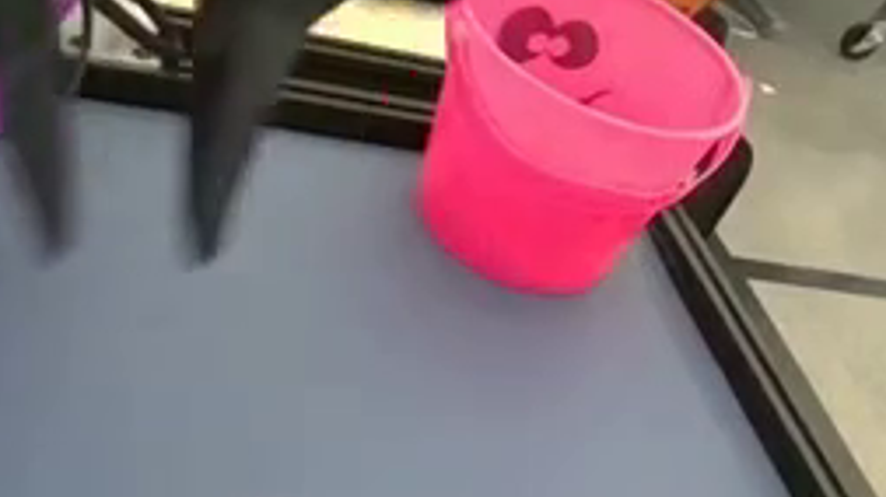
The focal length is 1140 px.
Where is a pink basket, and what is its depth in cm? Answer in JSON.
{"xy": [537, 183], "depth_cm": 51.2}
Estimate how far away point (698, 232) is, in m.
0.637
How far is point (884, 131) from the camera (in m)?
3.209
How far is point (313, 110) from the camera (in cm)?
59.5
